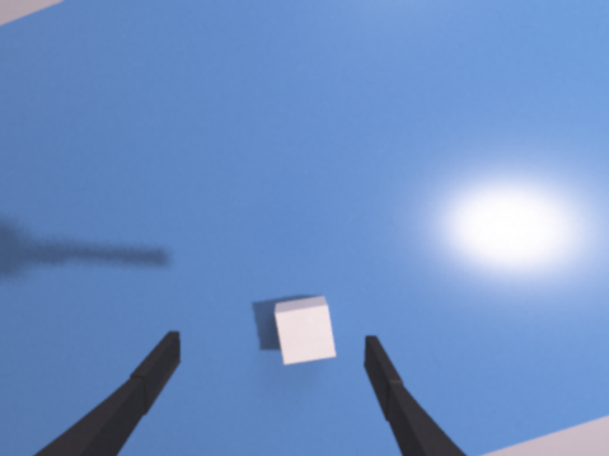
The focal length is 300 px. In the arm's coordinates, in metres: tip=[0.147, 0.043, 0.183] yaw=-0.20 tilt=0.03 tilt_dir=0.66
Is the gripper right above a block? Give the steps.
Block: at (304, 329)
Where the gripper would land: (280, 269)
Gap right in the image ≈ 0.027 m
Gap up in the image ≈ -0.058 m
Image right, in the arm's axes = (cos(yaw), sin(yaw)) = (cos(-0.20), sin(-0.20)) = (0.980, -0.199)
Image up, in the arm's axes = (-sin(yaw), cos(yaw)) = (0.199, 0.980)
Move = gap right × image right + gap up × image up = 0.027 × (0.980, -0.199) + (-0.058) × (0.199, 0.980) = (0.015, -0.062) m
Target = tip + move = (0.147, 0.043) + (0.015, -0.062) = (0.162, -0.019) m
Distance to move = √(0.015² + (-0.062)²) = 0.064 m
Lined up (within 0.02 m)? 0.064 ≥ 0.02, so no
